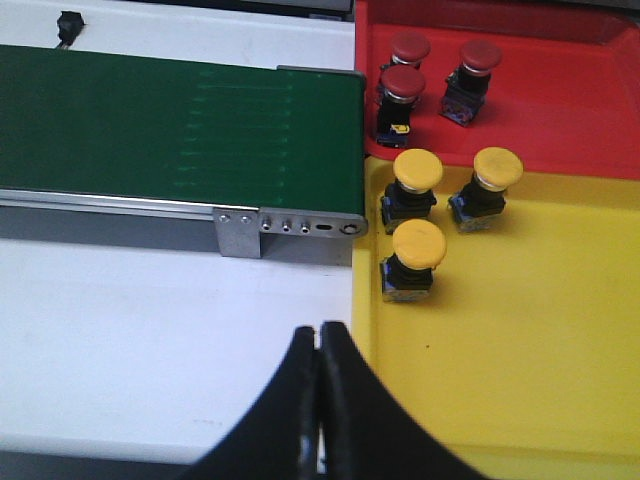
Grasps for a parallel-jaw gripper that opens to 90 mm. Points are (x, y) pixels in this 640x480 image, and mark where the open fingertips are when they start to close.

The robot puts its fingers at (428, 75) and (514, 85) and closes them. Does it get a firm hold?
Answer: Yes

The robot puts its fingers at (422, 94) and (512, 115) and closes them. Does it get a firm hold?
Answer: No

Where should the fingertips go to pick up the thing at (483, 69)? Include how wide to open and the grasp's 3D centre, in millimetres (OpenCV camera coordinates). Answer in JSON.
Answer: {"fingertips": [[441, 70], [501, 88]], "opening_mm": 58, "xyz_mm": [147, -142, 473]}

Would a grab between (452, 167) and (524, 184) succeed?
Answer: Yes

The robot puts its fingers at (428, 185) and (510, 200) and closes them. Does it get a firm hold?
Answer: No

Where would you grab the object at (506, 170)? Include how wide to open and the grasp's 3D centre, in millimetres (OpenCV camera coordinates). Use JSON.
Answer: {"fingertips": [[452, 172], [520, 204]], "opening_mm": 59, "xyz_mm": [138, -33, 405]}

